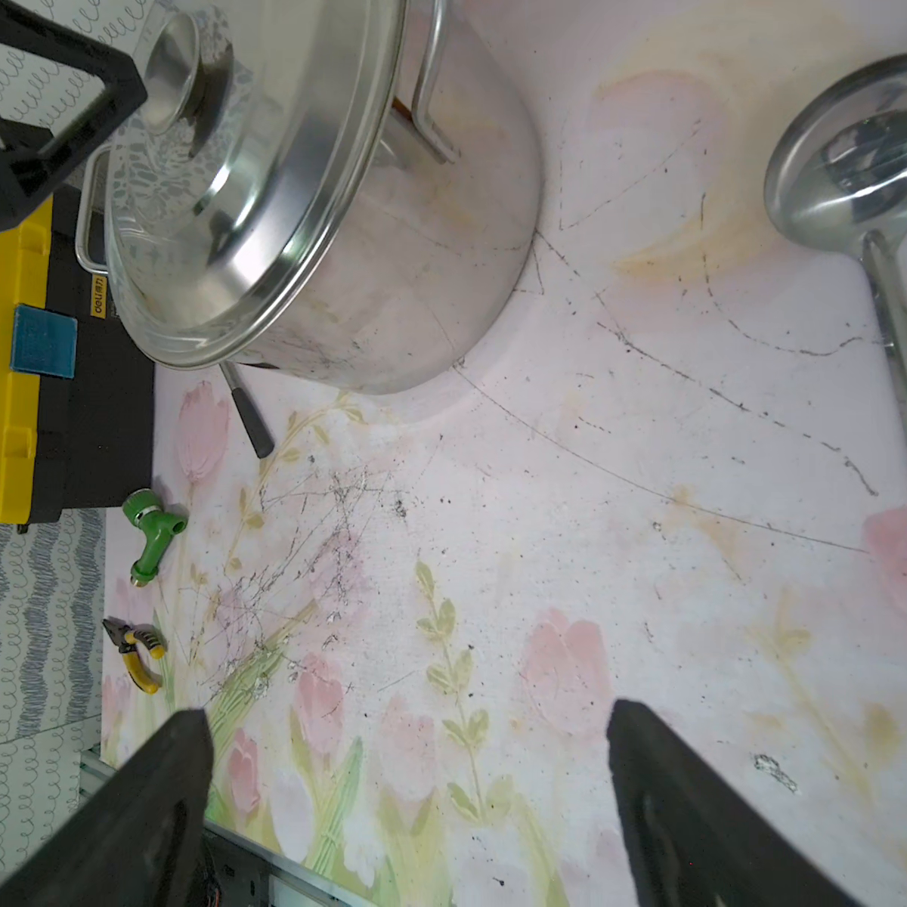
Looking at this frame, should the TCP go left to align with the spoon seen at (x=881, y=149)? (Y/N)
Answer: N.
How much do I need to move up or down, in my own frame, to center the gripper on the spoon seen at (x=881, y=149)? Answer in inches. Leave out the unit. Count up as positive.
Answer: 3.8
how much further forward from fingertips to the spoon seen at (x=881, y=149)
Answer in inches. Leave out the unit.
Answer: 6.9
